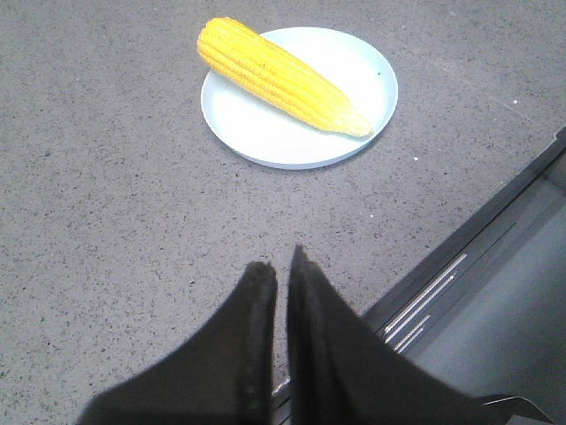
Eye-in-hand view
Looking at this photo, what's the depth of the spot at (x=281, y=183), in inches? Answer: 14.5 inches
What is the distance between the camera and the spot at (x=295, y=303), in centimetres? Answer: 10.7 centimetres
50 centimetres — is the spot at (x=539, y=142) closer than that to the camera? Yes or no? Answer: Yes
